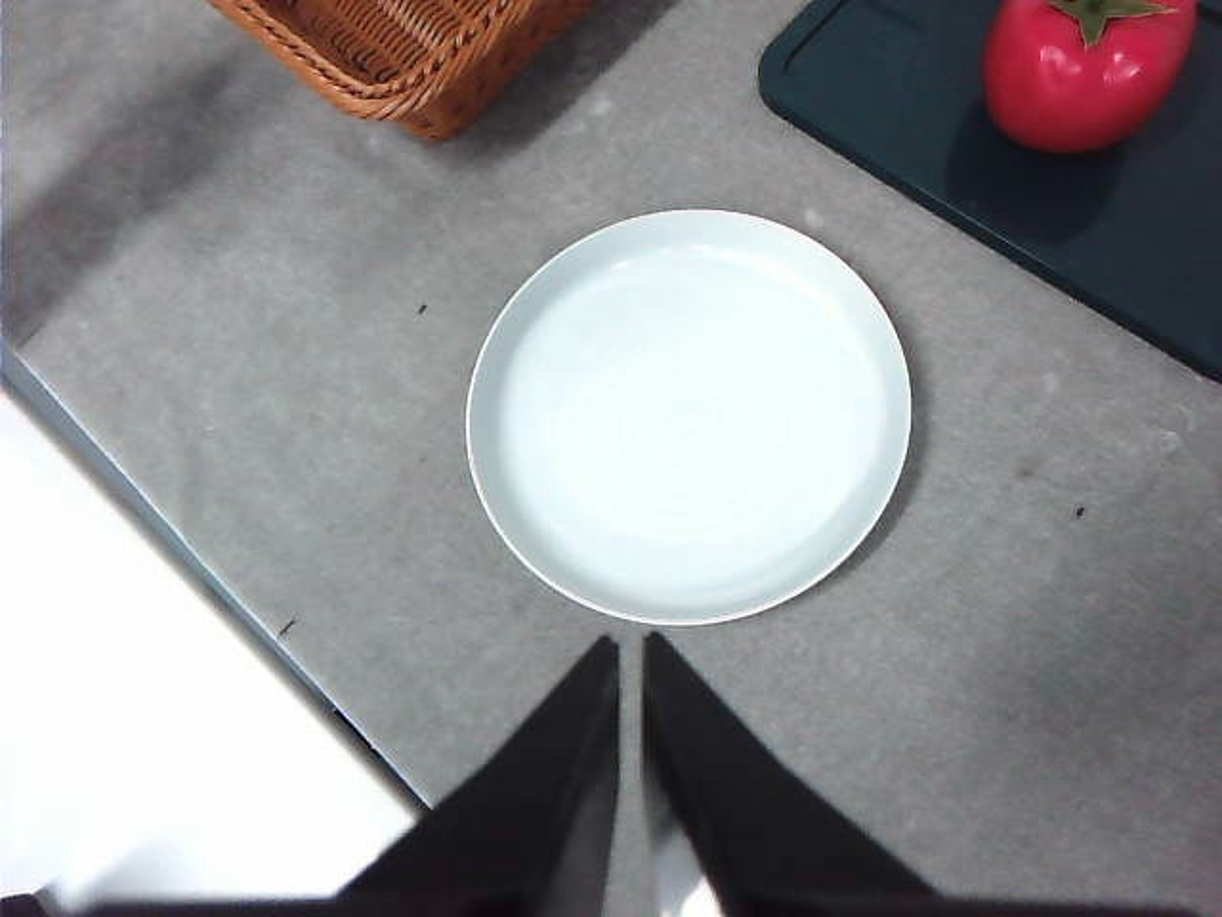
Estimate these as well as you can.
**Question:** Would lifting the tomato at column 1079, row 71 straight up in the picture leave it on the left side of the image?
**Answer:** No

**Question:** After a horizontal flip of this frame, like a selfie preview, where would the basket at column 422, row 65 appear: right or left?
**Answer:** Right

